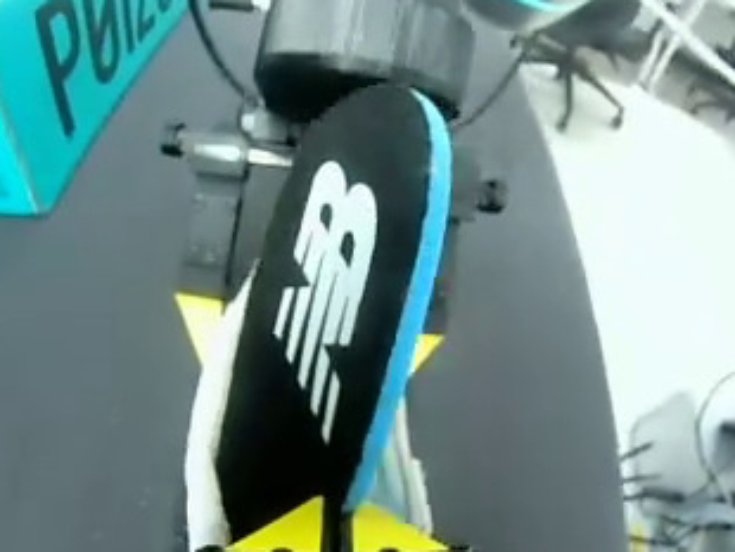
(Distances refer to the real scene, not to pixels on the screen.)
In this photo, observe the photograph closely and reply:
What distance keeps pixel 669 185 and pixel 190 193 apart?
2.14m

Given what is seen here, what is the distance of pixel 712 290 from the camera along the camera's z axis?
155.8 centimetres

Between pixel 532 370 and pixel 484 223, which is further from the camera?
pixel 484 223

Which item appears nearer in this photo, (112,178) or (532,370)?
(532,370)

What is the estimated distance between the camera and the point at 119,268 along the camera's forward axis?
0.920ft

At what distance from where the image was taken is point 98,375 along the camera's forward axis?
0.784 ft

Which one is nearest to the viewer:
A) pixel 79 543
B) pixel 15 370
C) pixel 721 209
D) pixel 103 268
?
pixel 79 543

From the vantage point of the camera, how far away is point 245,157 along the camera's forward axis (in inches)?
7.75

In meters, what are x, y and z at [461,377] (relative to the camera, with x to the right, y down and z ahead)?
(0.054, 0.058, 0.281)

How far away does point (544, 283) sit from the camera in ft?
1.11

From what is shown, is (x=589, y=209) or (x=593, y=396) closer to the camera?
(x=593, y=396)

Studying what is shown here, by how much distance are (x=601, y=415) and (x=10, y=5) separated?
0.43m

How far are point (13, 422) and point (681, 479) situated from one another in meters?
1.05

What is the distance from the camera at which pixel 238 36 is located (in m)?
0.46

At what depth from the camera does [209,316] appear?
20.3cm

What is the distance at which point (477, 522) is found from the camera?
0.23 m

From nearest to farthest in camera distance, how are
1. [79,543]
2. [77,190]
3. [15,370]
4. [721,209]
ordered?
1. [79,543]
2. [15,370]
3. [77,190]
4. [721,209]

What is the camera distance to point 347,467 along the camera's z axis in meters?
0.10

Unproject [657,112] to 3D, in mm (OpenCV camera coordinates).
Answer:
(1566, -903, 2278)

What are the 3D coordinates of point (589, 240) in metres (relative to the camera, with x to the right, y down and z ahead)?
(0.734, -0.126, 1.545)

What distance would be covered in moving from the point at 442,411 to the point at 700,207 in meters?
2.18

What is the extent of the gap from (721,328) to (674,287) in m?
0.25

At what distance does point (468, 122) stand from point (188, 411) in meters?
0.32
